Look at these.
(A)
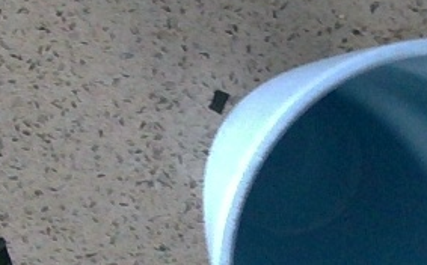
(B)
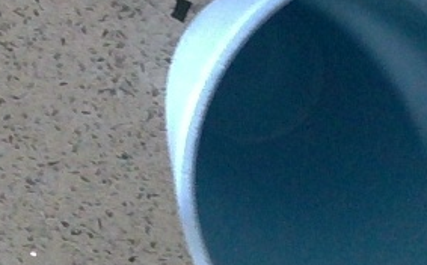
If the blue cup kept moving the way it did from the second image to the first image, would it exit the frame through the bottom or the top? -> the bottom
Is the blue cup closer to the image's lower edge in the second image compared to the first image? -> no
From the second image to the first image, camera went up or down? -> up
